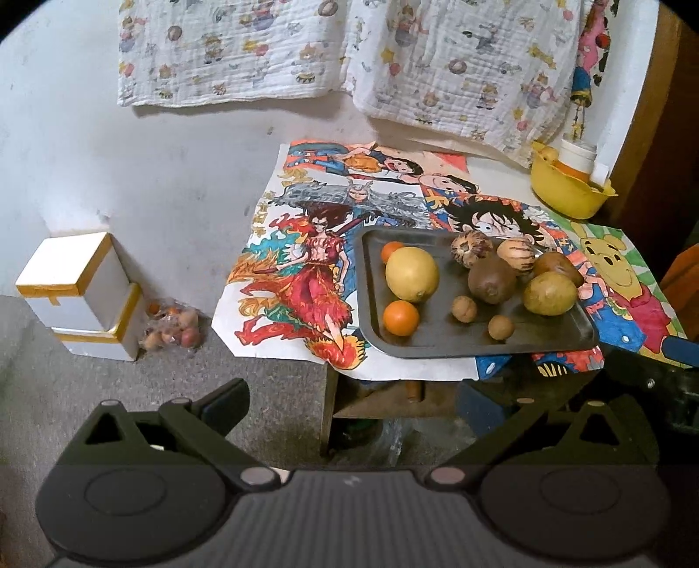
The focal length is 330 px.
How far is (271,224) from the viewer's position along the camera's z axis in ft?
1.306

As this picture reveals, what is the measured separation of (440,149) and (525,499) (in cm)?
70.4

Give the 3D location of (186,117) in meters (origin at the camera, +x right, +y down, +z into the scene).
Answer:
(-0.364, -0.405, 0.552)

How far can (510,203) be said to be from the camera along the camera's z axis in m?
0.543

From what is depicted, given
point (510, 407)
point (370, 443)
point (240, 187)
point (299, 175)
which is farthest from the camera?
point (370, 443)

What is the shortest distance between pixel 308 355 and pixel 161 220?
0.731 metres

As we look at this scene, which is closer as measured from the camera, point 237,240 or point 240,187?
point 240,187

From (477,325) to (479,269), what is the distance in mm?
63

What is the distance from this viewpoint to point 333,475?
0.199 feet

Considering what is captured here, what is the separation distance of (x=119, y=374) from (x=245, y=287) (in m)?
0.909

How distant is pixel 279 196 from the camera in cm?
44.1

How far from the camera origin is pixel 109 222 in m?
0.735

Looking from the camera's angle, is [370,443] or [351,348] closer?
[351,348]

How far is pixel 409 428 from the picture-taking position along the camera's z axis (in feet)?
2.512

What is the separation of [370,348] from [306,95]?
0.493 meters

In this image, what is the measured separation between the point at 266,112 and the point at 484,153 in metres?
0.478

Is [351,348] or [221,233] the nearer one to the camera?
[351,348]

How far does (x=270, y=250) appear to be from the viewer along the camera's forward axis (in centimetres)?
38.2

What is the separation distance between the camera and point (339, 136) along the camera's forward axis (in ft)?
2.023

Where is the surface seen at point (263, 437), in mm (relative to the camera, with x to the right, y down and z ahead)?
(-249, 371, 820)

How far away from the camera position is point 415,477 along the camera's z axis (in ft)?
0.195

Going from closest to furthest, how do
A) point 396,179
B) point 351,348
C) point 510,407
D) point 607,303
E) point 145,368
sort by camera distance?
point 510,407
point 351,348
point 607,303
point 396,179
point 145,368

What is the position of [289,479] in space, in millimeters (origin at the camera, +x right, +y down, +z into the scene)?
(-13, 36, 59)
